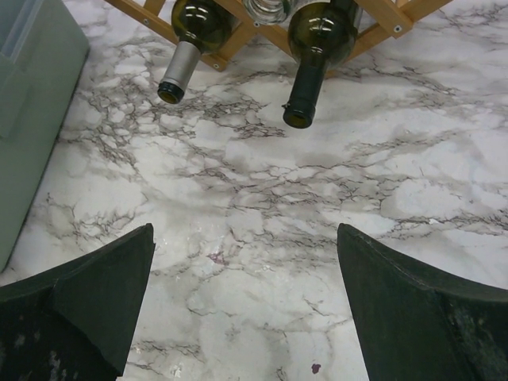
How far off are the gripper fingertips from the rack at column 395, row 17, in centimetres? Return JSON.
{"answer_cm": 28.6}
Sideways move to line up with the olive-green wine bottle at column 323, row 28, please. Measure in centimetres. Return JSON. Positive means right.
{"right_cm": 7.4}
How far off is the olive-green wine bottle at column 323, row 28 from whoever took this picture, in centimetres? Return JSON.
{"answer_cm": 31.0}
